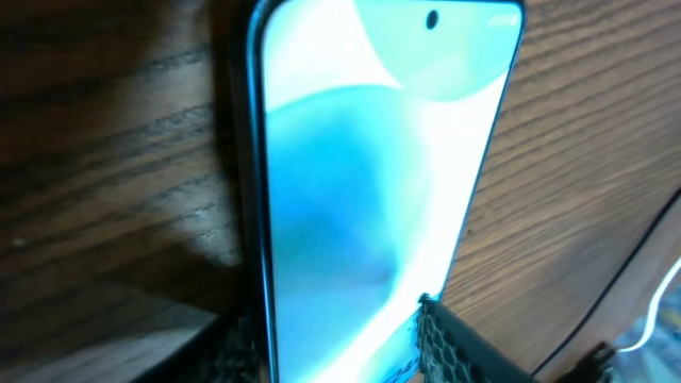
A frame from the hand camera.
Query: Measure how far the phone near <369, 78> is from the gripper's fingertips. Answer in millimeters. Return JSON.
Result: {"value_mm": 64}
